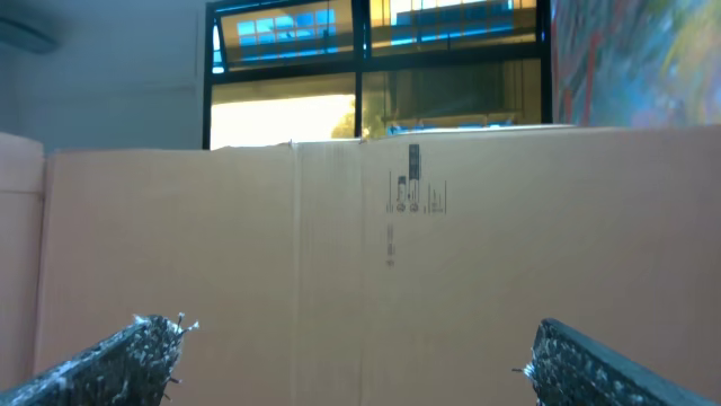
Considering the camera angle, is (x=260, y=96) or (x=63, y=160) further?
(x=260, y=96)

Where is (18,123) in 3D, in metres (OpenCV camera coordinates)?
(-3.107, -0.713, 3.325)

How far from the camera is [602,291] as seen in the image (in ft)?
1.923

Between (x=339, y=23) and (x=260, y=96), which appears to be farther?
(x=260, y=96)

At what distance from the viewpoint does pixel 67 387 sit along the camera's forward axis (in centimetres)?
6.1

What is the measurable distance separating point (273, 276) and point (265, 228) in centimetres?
10.0

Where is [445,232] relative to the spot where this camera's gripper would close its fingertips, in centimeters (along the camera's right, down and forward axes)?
(15.9, 2.2, 56.4)

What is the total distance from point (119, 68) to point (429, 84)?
2611mm

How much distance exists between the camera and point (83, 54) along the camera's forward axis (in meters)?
3.176

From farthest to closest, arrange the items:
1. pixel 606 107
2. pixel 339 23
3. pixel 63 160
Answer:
pixel 339 23
pixel 606 107
pixel 63 160

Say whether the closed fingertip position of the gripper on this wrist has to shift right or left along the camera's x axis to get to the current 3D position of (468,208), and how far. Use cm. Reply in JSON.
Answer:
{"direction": "right", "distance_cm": 19.7}

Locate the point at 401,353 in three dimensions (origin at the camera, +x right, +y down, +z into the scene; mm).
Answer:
(81, 277, 665)

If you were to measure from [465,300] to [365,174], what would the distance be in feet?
0.962

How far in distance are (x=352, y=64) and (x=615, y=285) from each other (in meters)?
2.456

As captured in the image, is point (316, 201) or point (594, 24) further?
point (594, 24)

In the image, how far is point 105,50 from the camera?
3126mm

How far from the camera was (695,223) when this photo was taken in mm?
557

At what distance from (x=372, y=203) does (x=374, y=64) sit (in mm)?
2196

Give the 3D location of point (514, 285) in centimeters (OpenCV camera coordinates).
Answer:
(26.8, 14.4, 62.2)

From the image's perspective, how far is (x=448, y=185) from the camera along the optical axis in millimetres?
662

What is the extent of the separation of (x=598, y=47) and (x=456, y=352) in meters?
1.397

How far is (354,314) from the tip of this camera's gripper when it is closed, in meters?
0.625

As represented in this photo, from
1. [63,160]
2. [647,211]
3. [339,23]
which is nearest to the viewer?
[647,211]

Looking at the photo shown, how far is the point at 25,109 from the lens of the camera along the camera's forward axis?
10.871 feet

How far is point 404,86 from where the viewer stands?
2584mm

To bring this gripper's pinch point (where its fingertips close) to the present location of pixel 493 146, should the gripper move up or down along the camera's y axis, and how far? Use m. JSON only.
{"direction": "up", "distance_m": 0.133}

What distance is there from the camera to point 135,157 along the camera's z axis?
864mm
